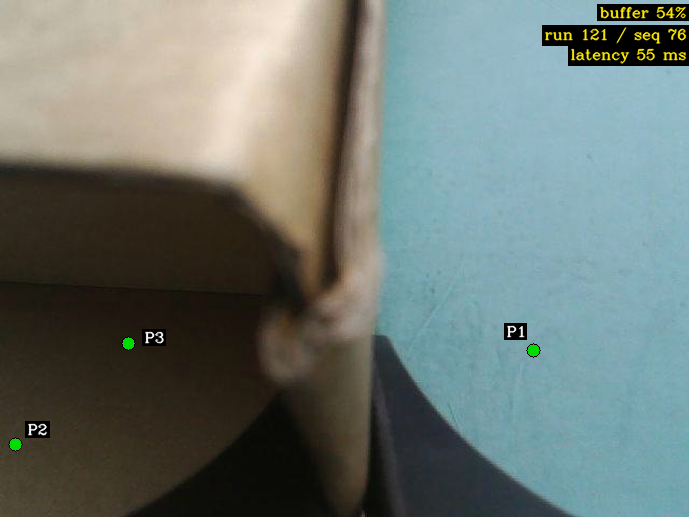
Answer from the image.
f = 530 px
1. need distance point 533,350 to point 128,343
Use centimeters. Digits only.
17.3
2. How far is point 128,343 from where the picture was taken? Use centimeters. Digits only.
22.7
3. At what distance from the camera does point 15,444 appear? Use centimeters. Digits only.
21.2
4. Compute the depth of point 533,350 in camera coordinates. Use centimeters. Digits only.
23.0
